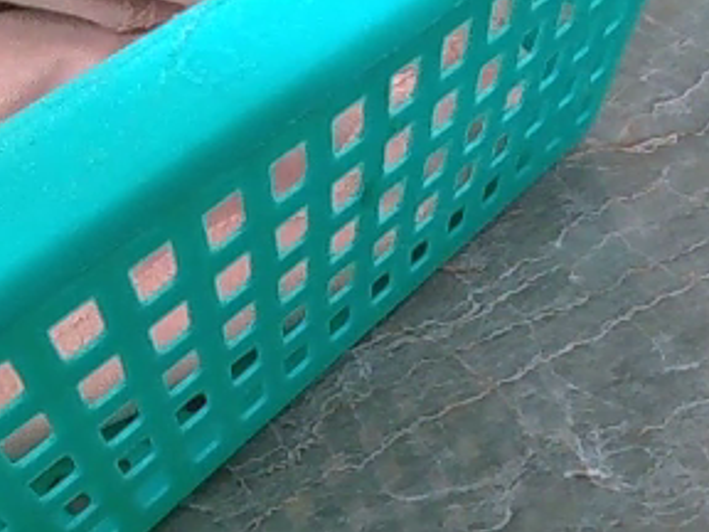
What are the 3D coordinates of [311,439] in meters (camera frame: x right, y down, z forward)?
(-0.008, 0.033, 0.184)

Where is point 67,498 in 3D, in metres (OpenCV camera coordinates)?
(-0.040, 0.033, 0.143)

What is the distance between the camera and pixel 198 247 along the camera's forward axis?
12.2cm

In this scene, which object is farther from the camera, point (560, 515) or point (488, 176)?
point (488, 176)

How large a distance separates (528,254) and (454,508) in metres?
0.061

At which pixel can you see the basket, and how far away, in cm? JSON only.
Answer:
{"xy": [331, 80], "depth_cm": 9.2}

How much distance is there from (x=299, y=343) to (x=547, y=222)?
0.070 meters

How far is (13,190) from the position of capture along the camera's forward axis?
8.2cm

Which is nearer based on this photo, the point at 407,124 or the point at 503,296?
the point at 407,124

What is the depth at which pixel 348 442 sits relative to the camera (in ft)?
0.599

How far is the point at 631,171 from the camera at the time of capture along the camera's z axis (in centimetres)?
21.7

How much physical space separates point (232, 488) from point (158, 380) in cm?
4.8

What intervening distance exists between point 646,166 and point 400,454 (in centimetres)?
9.1

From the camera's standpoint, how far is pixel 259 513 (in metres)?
0.176

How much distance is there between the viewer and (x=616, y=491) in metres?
0.166

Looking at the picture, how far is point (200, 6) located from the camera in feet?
0.303

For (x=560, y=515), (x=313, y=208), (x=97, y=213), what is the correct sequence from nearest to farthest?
(x=97, y=213) < (x=313, y=208) < (x=560, y=515)

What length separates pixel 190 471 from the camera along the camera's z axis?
169 millimetres
